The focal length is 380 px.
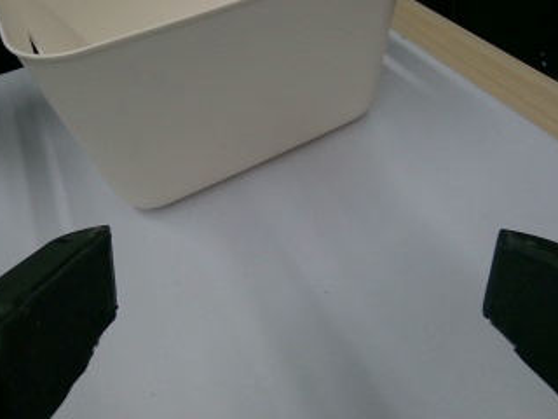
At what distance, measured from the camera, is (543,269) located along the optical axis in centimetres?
7.2

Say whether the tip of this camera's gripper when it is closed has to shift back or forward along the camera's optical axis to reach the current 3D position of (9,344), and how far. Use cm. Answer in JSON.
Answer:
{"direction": "back", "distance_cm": 5.8}

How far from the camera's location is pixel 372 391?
0.726ft

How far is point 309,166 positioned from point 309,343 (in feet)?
0.479

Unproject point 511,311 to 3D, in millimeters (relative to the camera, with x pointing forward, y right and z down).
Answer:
(80, 48, 21)

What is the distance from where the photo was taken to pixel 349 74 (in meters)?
0.291

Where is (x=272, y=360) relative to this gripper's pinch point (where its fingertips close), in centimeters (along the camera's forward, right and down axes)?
(12.0, -0.7, 8.4)

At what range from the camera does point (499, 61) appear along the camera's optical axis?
1.426 feet

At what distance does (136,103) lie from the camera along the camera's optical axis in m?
0.214

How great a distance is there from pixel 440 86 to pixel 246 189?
22.1 centimetres

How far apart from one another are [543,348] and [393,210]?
0.740ft

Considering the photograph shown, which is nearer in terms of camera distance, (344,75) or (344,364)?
(344,364)

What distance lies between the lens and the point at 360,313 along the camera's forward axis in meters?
0.249

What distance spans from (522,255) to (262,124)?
22.5 cm

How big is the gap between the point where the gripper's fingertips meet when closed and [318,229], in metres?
0.176

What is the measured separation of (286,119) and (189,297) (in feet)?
0.491

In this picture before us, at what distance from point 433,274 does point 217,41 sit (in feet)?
0.669

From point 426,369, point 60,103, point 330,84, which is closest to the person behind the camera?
point 60,103

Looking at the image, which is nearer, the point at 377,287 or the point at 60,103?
the point at 60,103

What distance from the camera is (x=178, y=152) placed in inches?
10.19

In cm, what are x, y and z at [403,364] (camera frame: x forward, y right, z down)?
(23.0, 7.5, 9.3)

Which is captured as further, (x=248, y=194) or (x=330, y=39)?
(x=248, y=194)

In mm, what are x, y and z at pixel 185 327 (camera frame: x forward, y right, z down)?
(246, -62, 78)

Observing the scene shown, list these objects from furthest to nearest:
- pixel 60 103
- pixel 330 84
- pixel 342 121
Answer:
pixel 342 121 → pixel 330 84 → pixel 60 103

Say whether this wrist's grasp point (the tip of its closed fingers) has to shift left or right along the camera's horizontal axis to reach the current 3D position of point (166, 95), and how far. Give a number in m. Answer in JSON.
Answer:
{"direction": "left", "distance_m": 0.070}

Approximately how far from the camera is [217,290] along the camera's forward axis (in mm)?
260

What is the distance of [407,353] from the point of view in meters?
0.234
